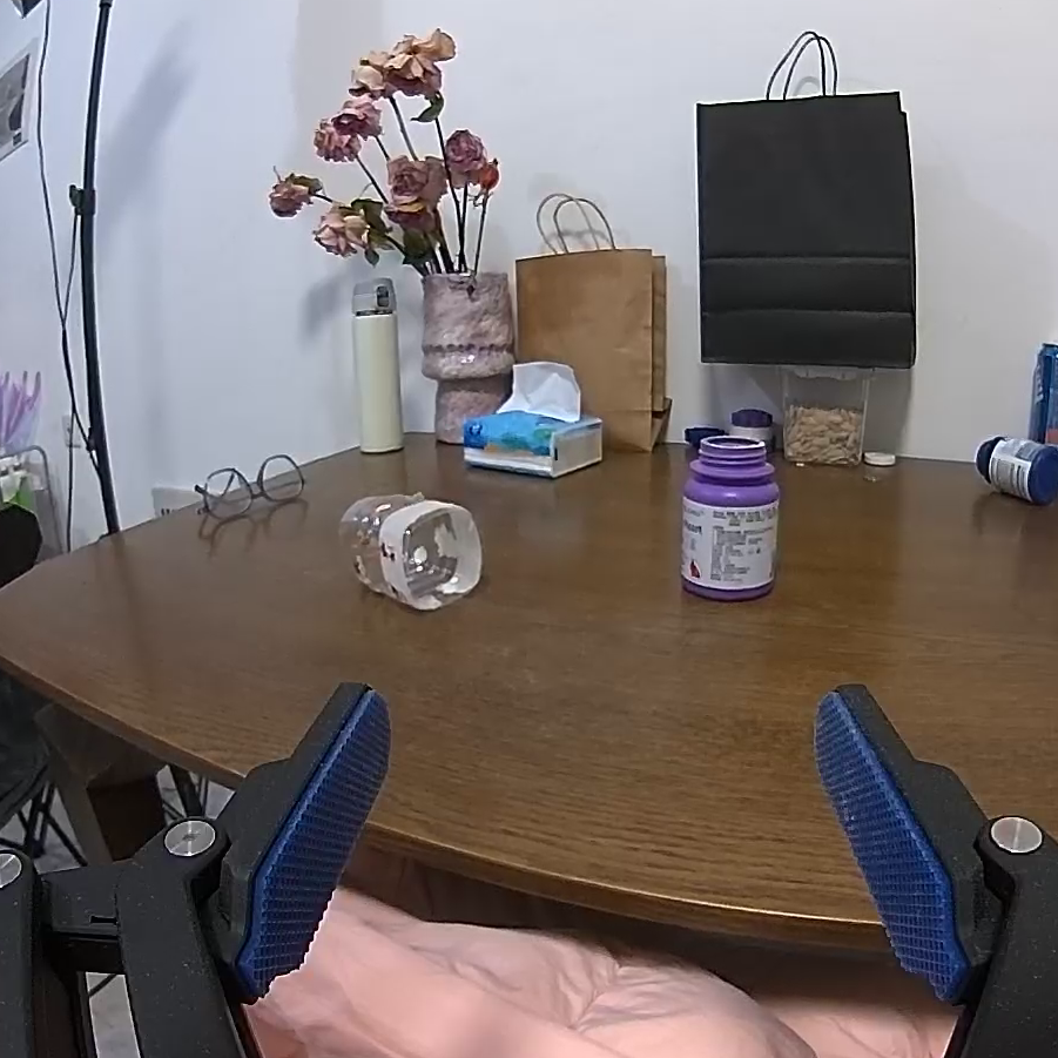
Question: Looking at the cup near (413, 550), how wide is it, in inches?
Answer: 3.5

Question: Nearer to camera: the cup near (413, 550), or the pink fabric near (568, 1049)?
Answer: pink fabric

